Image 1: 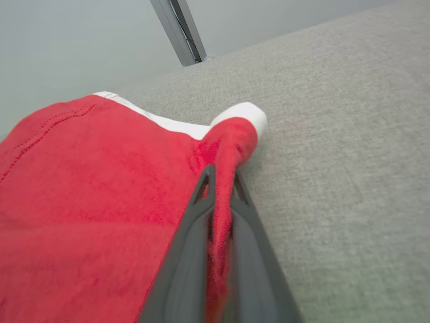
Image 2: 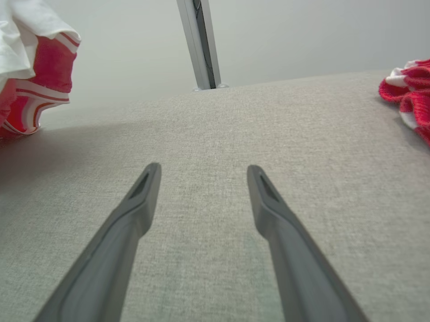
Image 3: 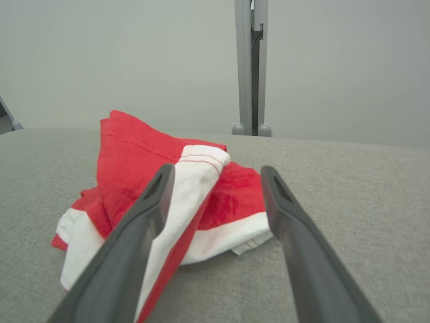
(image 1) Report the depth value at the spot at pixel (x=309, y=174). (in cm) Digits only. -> 11
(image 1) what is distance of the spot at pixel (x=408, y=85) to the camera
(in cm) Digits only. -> 13
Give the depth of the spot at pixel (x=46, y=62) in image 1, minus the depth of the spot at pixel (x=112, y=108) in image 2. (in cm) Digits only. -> 22
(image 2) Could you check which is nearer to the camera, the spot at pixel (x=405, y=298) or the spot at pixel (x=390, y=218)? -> spot at pixel (x=405, y=298)
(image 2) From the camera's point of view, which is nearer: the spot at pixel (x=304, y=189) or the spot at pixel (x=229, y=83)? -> spot at pixel (x=304, y=189)
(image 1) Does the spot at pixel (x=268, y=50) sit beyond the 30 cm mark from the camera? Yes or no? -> No.
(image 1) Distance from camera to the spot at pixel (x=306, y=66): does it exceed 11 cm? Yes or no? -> Yes.
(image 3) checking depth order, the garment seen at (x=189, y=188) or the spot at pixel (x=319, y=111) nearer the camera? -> garment seen at (x=189, y=188)
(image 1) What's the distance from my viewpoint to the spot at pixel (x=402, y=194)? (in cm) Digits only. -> 9
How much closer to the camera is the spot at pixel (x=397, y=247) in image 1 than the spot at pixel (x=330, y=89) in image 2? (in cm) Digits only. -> 19
